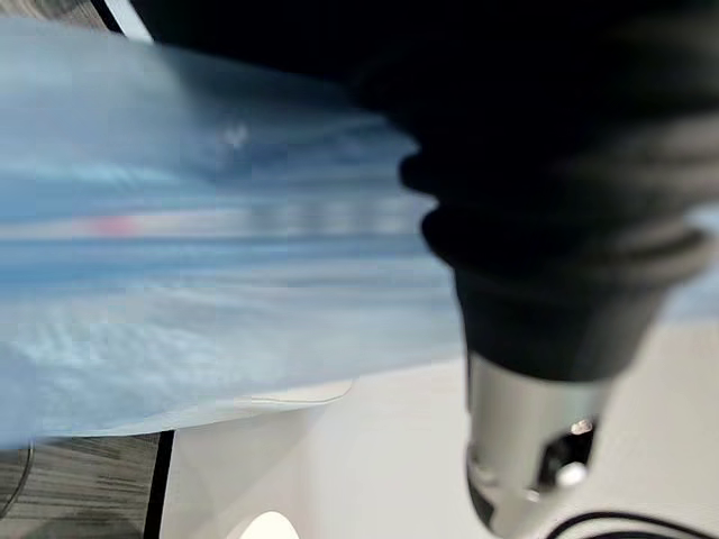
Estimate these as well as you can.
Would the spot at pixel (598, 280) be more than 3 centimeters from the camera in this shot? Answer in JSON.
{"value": true}
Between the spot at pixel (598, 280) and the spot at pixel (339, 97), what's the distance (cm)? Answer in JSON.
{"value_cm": 8.3}
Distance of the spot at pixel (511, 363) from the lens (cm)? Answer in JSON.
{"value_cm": 9.8}
